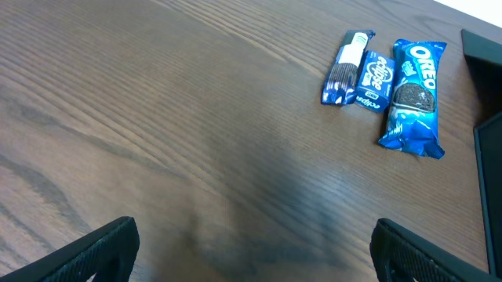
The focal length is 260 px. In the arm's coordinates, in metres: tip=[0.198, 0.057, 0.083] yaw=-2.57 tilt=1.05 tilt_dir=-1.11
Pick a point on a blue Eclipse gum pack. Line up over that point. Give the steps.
Blue Eclipse gum pack: at (373, 89)
Spot straight below the gripper: (225, 266)
Gap right in the picture ≈ 0.141 m
Gap up in the picture ≈ 0.168 m
Picture right, in the arm's axes = (cos(yaw), sin(yaw)) = (cos(-2.57), sin(-2.57)) = (-0.841, -0.541)
Picture up, in the arm's axes = (-sin(yaw), cos(yaw)) = (0.541, -0.841)
Move = gap right × picture right + gap up × picture up = 0.141 × (-0.841, -0.541) + 0.168 × (0.541, -0.841) = (-0.028, -0.218) m
Goal = tip + move = (0.198, 0.057) + (-0.028, -0.218) = (0.170, -0.161) m
Distance to move = √((-0.028)² + (-0.218)²) = 0.220 m
Lined up already (within 0.02 m)? 0.220 ≥ 0.02, so no
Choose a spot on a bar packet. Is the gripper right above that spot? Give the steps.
Bar packet: at (339, 91)
Spot straight below the gripper: (225, 266)
Gap right in the picture ≈ 0.102 m
Gap up in the picture ≈ 0.161 m
Picture right, in the arm's axes = (cos(yaw), sin(yaw)) = (cos(-2.57), sin(-2.57)) = (-0.841, -0.541)
Picture up, in the arm's axes = (-sin(yaw), cos(yaw)) = (0.541, -0.841)
Move = gap right × picture right + gap up × picture up = 0.102 × (-0.841, -0.541) + 0.161 × (0.541, -0.841) = (0.001, -0.191) m
Goal = tip + move = (0.198, 0.057) + (0.001, -0.191) = (0.199, -0.134) m
Distance to move = √(0.001² + (-0.191)²) = 0.191 m
Lined up (within 0.02 m)? 0.191 ≥ 0.02, so no
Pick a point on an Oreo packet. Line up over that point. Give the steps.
Oreo packet: at (410, 137)
Spot straight below the gripper: (225, 266)
Gap right in the picture ≈ 0.159 m
Gap up in the picture ≈ 0.106 m
Picture right, in the arm's axes = (cos(yaw), sin(yaw)) = (cos(-2.57), sin(-2.57)) = (-0.841, -0.541)
Picture up, in the arm's axes = (-sin(yaw), cos(yaw)) = (0.541, -0.841)
Move = gap right × picture right + gap up × picture up = 0.159 × (-0.841, -0.541) + 0.106 × (0.541, -0.841) = (-0.076, -0.175) m
Goal = tip + move = (0.198, 0.057) + (-0.076, -0.175) = (0.122, -0.118) m
Distance to move = √((-0.076)² + (-0.175)²) = 0.191 m
Lined up already (within 0.02 m)? 0.191 ≥ 0.02, so no
